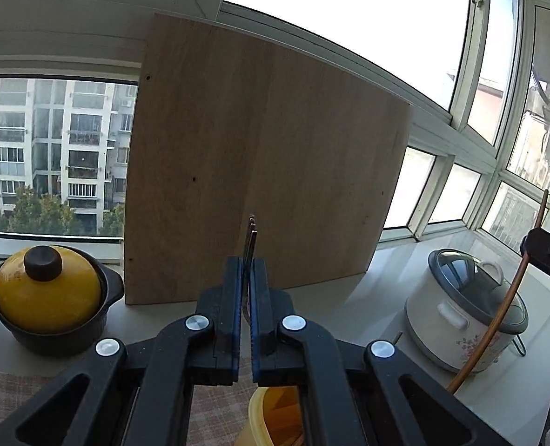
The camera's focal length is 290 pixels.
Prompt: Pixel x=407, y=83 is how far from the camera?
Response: 64.2 centimetres.

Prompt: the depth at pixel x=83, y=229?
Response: 43.6 centimetres.

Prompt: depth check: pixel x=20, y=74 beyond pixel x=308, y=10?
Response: No.

